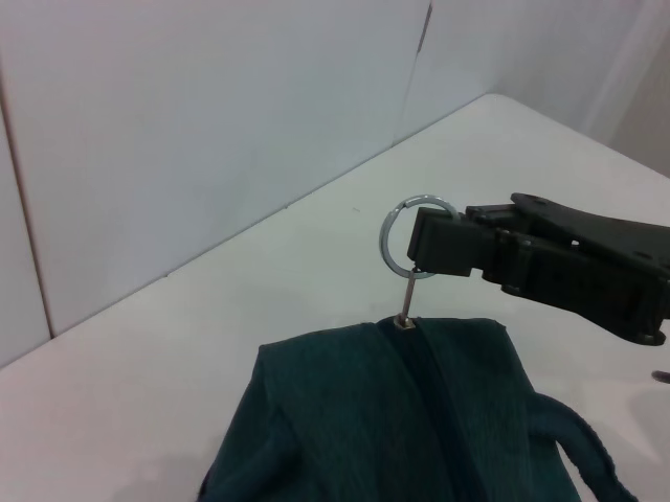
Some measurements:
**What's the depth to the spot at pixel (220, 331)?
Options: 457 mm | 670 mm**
457 mm

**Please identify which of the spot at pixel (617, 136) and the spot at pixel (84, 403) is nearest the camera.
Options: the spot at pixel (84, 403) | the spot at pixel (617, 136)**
the spot at pixel (84, 403)

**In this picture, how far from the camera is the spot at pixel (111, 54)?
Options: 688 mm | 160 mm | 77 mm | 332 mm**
332 mm

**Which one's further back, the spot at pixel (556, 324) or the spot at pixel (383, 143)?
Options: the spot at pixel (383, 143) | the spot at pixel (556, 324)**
the spot at pixel (383, 143)

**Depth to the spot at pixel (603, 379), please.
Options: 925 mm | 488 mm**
488 mm

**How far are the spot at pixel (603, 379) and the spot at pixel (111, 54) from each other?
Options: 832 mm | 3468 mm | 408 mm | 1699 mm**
408 mm

